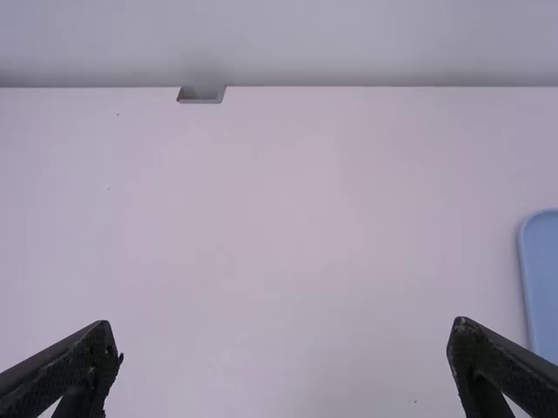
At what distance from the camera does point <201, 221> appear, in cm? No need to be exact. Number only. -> 37
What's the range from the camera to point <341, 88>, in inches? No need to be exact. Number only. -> 17
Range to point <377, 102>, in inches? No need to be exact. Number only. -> 17
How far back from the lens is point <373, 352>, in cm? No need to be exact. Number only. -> 29
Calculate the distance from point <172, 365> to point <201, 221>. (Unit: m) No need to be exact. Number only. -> 0.14
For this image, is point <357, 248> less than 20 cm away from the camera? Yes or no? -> No.
